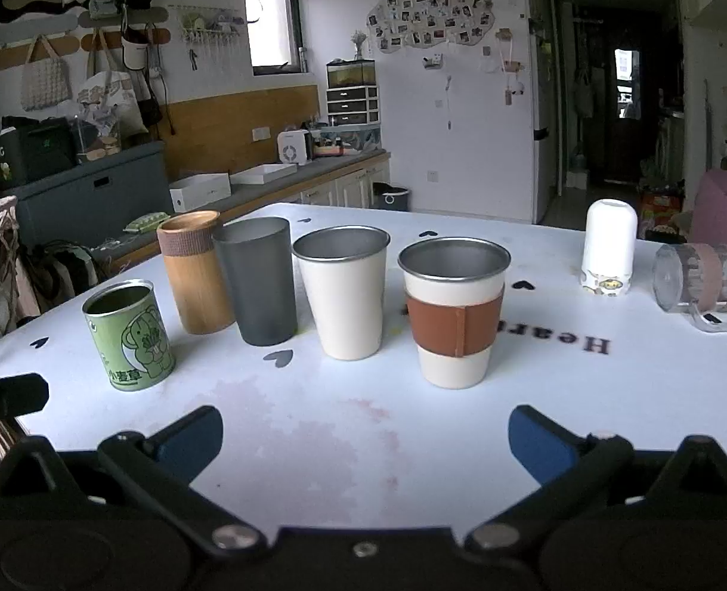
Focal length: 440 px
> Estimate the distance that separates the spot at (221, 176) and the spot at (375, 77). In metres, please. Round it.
1.6 meters.
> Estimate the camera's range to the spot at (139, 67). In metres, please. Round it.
1.9 meters.
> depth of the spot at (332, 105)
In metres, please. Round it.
3.1 meters.
